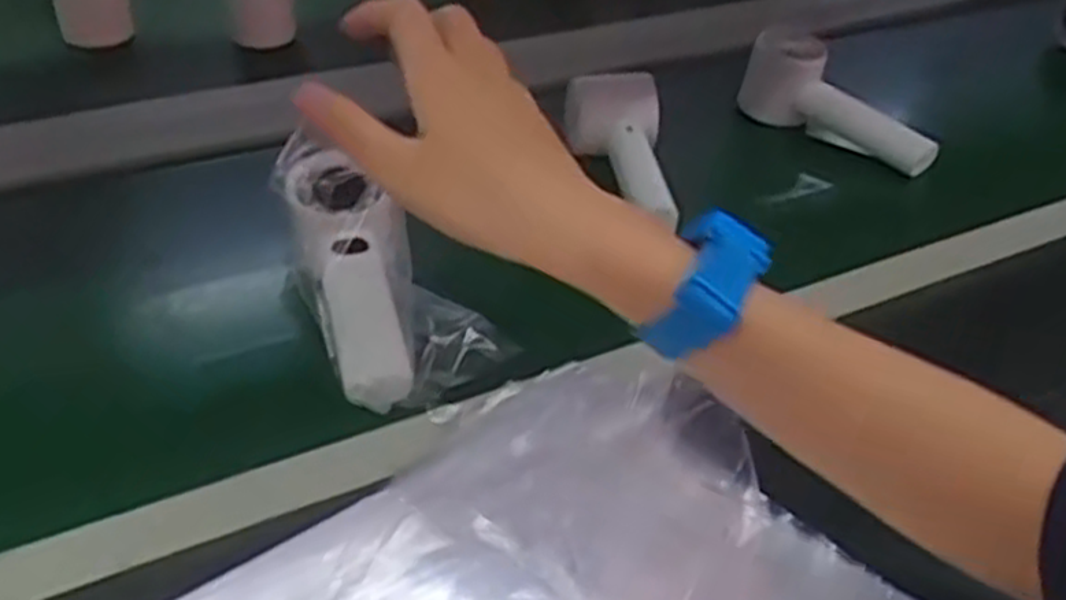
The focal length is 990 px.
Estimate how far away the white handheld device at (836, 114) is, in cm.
75.8
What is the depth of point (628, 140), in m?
0.64
